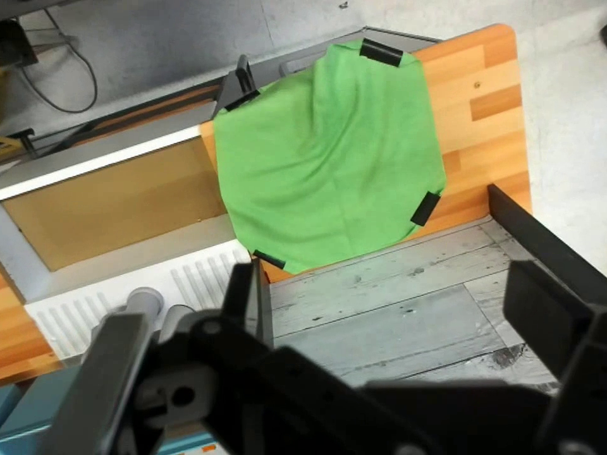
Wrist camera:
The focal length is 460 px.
**Question:** What's the camera's distance to the spot at (124,100), in millimetres?
**Answer:** 1105

**Question:** Is it the case that the spot at (191,145) is closer to the camera than the spot at (220,139)? (yes/no)
**Answer:** No.

**Question:** So how far is the spot at (47,69) from the spot at (490,60), in millimetres?
**Answer:** 967

**Question:** how far away is the spot at (190,405) from the camera in this shot
Report lengths in millimetres.
**Answer:** 114

**Question:** Give me the range from the camera to the spot at (47,69). Report lengths in millimetres.
**Answer:** 1065

**Question:** Estimate how far from the lens the spot at (490,60) is. Report lengths in millimetres.
**Answer:** 567

